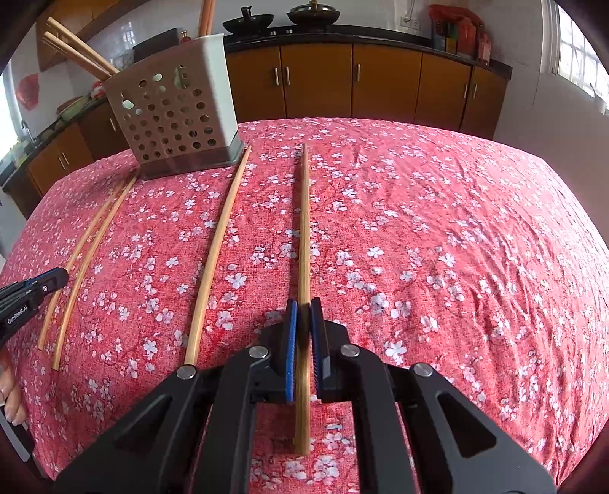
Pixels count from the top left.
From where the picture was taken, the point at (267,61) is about 906 mm away.
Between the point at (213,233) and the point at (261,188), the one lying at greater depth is the point at (261,188).
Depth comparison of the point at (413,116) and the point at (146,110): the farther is the point at (413,116).
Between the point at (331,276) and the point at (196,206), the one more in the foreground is the point at (331,276).
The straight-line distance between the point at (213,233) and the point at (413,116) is 1455 mm.
